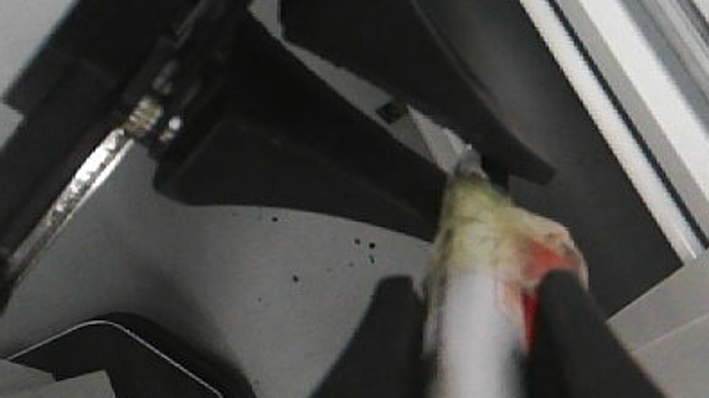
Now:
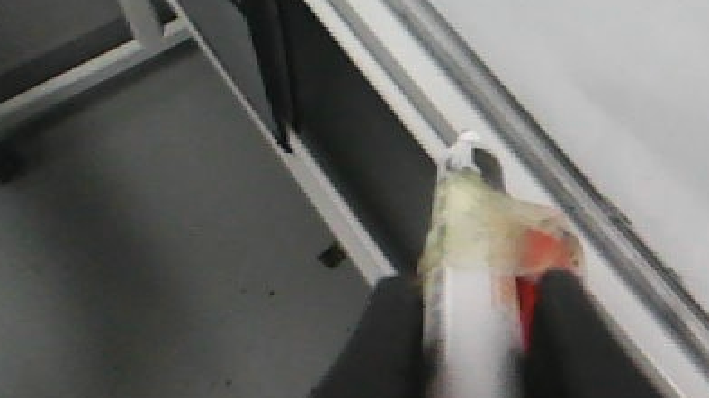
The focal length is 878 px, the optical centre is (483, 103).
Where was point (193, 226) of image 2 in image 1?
hidden
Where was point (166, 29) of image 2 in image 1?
out of view
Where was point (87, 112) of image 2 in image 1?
out of view
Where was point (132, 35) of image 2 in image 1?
out of view
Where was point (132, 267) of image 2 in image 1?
hidden
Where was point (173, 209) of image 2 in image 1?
hidden
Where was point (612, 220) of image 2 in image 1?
out of view
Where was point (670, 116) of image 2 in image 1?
out of view
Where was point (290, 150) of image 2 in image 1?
hidden
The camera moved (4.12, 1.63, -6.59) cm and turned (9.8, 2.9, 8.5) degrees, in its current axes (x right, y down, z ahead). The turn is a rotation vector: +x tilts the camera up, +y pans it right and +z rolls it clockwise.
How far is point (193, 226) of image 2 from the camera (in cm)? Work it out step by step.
In image 1: hidden, so can't triangulate
Depth ~ 121.1 cm
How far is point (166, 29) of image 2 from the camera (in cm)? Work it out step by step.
In image 1: out of view, so can't triangulate
Depth ~ 128.3 cm
